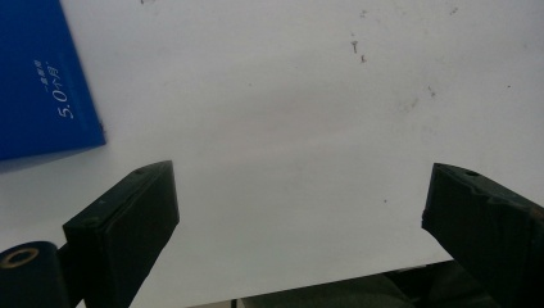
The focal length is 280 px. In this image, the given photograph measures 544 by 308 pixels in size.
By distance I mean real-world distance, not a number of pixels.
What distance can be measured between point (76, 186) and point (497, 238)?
24.3 cm

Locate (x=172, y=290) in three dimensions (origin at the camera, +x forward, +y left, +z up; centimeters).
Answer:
(21.4, 7.7, -10.6)

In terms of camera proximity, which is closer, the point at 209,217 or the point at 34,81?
the point at 34,81

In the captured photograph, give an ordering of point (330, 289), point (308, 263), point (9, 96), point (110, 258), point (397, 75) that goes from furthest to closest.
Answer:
point (330, 289), point (308, 263), point (397, 75), point (9, 96), point (110, 258)

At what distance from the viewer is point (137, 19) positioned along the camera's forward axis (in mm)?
186

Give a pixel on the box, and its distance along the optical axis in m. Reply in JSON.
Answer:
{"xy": [40, 96], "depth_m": 0.151}

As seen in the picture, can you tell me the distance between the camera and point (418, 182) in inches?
7.68

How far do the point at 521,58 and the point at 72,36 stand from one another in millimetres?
300

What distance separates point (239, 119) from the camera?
0.193m

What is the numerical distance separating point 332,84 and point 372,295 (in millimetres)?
257

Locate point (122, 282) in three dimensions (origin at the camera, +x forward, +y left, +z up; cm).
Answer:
(6.5, 3.5, -3.0)

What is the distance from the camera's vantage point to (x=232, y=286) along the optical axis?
21.2 cm

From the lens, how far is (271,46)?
0.609 ft

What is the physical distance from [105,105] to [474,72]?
25.2 centimetres

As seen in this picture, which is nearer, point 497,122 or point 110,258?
point 110,258

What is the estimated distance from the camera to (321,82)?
0.188 m

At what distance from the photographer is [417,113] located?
0.188m

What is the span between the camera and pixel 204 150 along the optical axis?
19.7 centimetres
